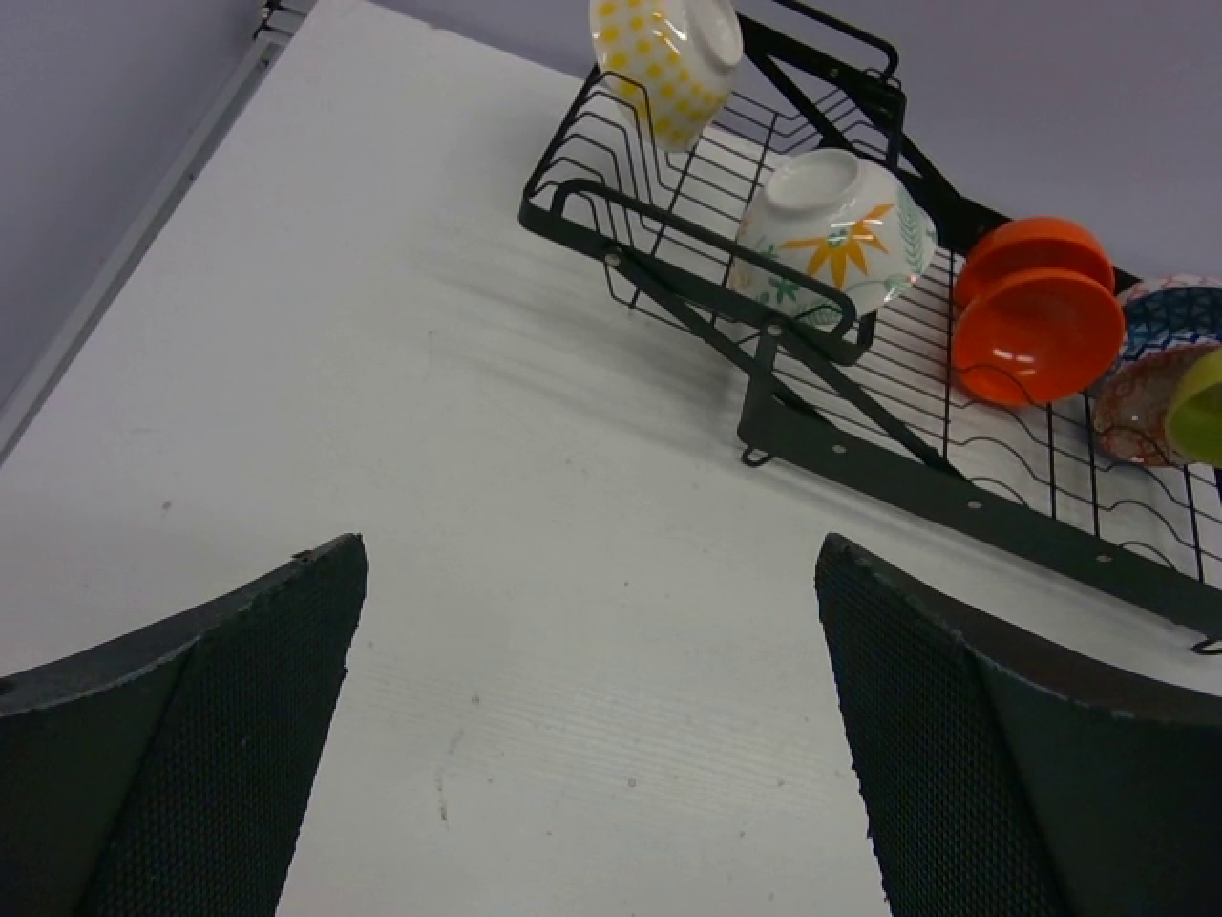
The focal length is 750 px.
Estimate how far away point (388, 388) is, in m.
0.452
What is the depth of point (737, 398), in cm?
52.3
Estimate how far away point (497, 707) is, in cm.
38.4
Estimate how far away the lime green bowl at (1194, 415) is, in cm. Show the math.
Actual size ≈ 6.4 cm
Edges: (1193, 365), (1193, 459)
Apparent size = 459 − 365 = 94 px
Distance = focal length × actual size / apparent size = 750 × 6.4 / 94 = 51.1 cm
